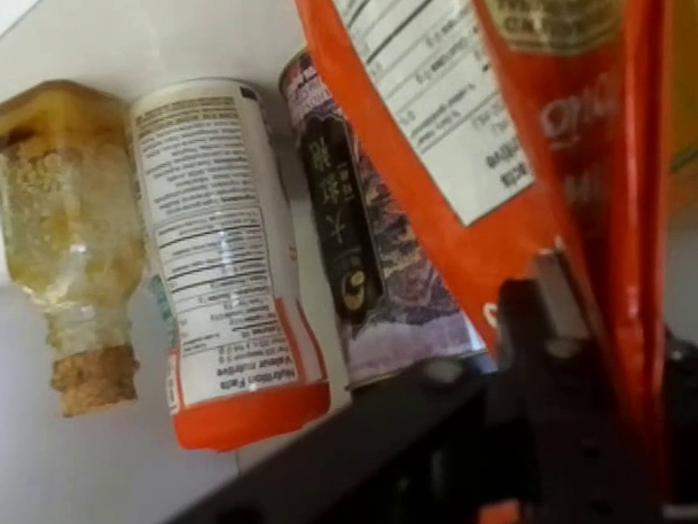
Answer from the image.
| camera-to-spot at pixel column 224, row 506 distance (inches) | 3.8 |
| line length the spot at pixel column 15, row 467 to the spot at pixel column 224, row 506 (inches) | 13.6 |
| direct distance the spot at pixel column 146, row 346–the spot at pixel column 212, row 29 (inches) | 4.8 |
